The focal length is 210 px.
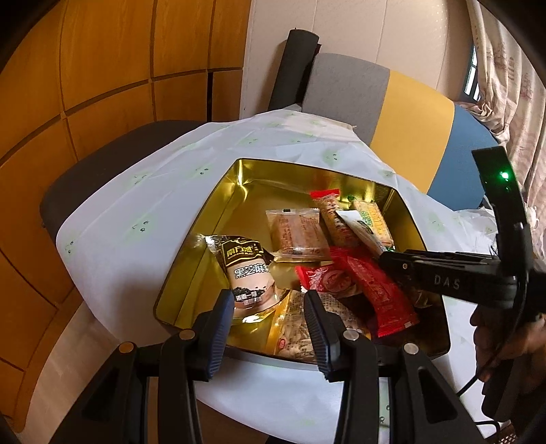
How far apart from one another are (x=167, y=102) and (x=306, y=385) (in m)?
1.021

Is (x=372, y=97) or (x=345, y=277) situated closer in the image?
(x=345, y=277)

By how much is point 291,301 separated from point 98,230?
0.300m

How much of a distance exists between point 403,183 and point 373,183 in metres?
0.201

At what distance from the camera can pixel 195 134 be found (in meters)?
0.497

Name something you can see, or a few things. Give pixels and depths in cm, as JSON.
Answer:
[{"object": "sesame packet", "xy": [246, 270], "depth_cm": 19.4}, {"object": "cloth", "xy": [137, 205], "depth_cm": 29.1}, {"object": "tin", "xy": [212, 205], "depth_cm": 24.7}]

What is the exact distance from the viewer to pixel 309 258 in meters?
0.234

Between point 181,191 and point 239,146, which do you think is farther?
point 239,146

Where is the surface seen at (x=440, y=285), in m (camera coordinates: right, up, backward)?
(0.119, -0.033, -0.106)

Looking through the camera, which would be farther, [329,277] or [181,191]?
[181,191]

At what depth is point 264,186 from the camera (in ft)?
1.141

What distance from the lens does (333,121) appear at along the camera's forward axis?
78.9 centimetres

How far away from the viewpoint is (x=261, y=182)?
34.7 centimetres

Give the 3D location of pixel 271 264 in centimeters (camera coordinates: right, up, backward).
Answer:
(0.4, -3.0, -24.5)

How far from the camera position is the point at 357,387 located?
4.7 centimetres

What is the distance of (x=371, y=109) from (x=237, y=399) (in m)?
1.088

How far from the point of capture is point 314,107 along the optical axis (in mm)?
864

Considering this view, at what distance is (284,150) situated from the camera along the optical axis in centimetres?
44.3
